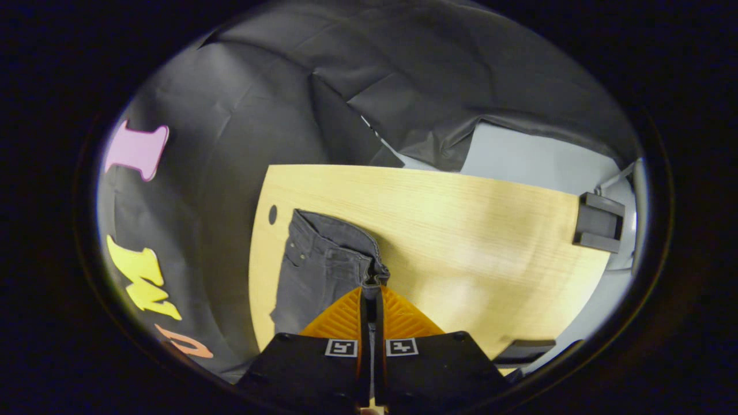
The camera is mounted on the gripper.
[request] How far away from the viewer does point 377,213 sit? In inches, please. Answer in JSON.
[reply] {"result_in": 8.9}
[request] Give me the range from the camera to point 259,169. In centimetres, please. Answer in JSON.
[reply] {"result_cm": 50.2}
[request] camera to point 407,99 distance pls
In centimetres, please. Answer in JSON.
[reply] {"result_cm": 66.4}
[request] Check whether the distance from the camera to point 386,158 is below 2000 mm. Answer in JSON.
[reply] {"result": true}
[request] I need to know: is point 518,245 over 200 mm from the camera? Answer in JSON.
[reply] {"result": false}
